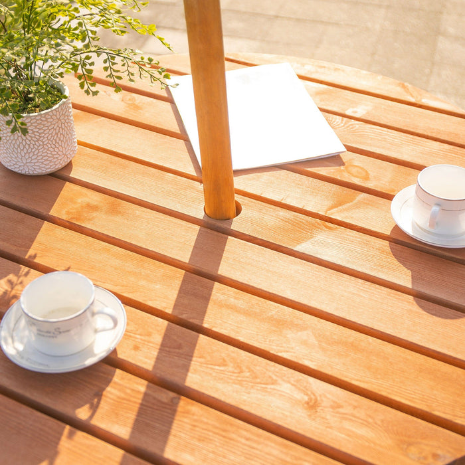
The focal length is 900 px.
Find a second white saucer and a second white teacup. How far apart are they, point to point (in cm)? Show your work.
Second white saucer: at (412, 227), depth ≈ 120.0 cm
Second white teacup: at (63, 313), depth ≈ 103.2 cm
Offset across the image ≈ 44.7 cm
Depth offset = 120.0 − 103.2 = 16.8 cm
Straight-line distance = √(offset across the image² + depth offset²) = √(44.7² + 16.8²) = 47.8 cm
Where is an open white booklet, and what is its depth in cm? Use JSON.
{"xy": [264, 117], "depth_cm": 139.2}
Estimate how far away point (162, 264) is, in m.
1.155
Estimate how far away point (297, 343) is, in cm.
106.3
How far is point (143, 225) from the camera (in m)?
1.209
